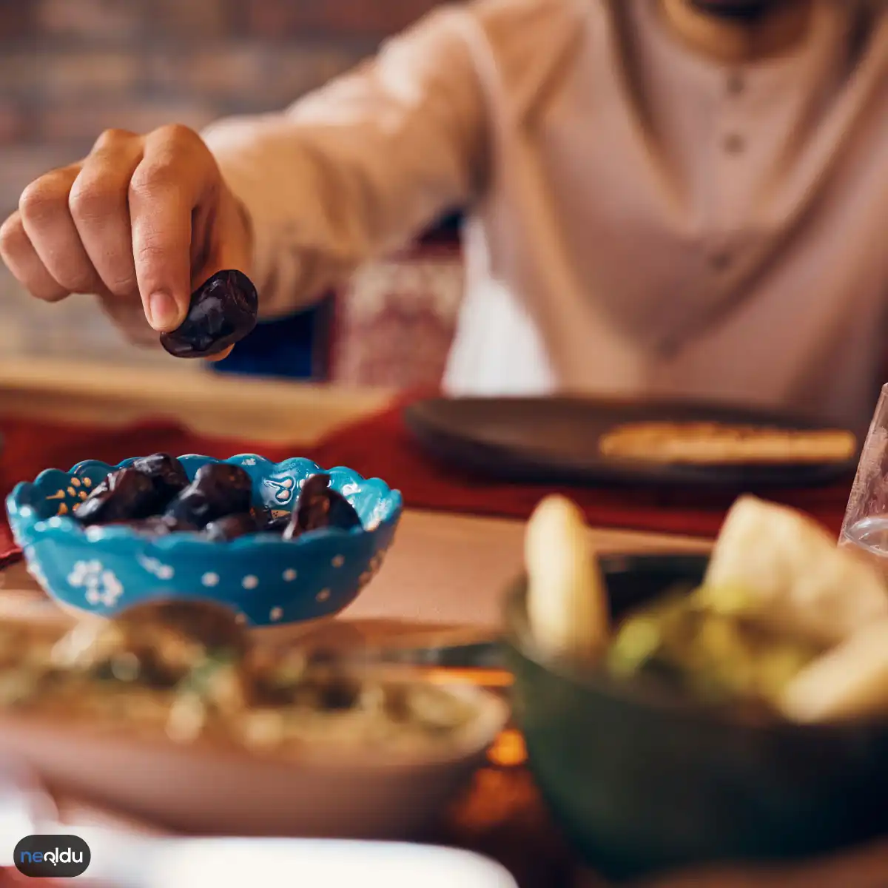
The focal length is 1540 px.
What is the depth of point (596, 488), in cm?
76.1
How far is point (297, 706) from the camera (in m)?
0.444
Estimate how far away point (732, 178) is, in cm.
112.9
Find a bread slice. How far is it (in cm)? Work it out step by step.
Location: (724, 443)
Edges: (599, 441), (856, 447)
Apparent size = sqrt((856 - 599)^2 + (447 - 441)^2) = 257 px
Real size: about 13.2 cm
Depth = focal length * real size / apparent size = 1540 * 13.2 / 257 = 79.1 cm
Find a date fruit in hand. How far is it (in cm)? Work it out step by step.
Location: (214, 317)
Edges: (173, 356), (251, 281)
Apparent size = sqrt((251 - 173)^2 + (356 - 281)^2) = 108 px
Real size: about 4.3 cm
Depth = focal length * real size / apparent size = 1540 * 4.3 / 108 = 61.3 cm
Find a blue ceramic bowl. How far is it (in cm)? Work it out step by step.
Location: (198, 560)
Edges: (17, 542), (387, 547)
Apparent size = sqrt((387 - 17)^2 + (547 - 542)^2) = 370 px
Real size: about 12.2 cm
Depth = focal length * real size / apparent size = 1540 * 12.2 / 370 = 50.8 cm
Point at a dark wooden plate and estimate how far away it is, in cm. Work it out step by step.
Location: (578, 436)
Edges: (408, 425), (855, 461)
Apparent size = sqrt((855 - 408)^2 + (461 - 425)^2) = 448 px
Real size: about 23.2 cm
Depth = focal length * real size / apparent size = 1540 * 23.2 / 448 = 79.8 cm
